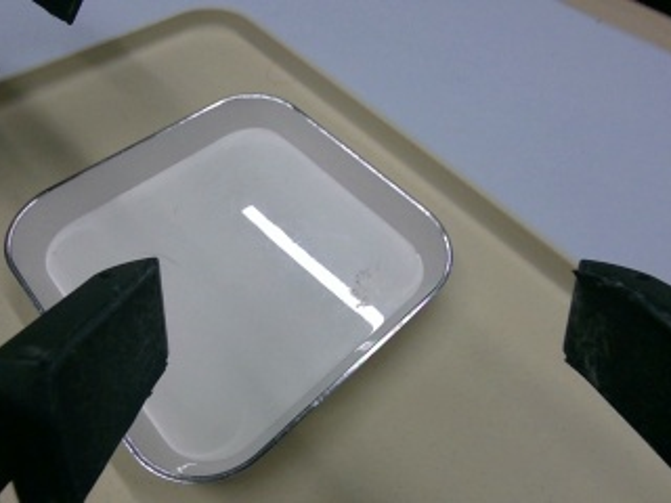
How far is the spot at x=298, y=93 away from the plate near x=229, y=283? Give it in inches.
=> 5.3 inches
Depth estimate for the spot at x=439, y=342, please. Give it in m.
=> 0.192 meters
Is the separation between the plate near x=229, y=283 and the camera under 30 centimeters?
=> yep
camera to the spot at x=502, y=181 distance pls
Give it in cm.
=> 24.9 centimeters
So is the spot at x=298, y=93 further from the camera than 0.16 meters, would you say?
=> yep
